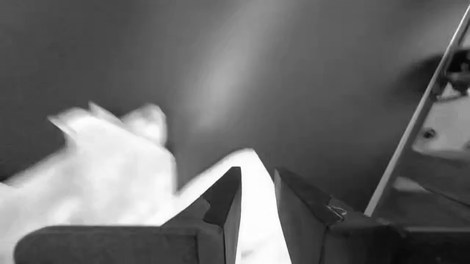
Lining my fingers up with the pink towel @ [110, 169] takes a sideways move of 4.7 in to the left.
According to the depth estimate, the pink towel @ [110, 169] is 7.9 in from the camera.
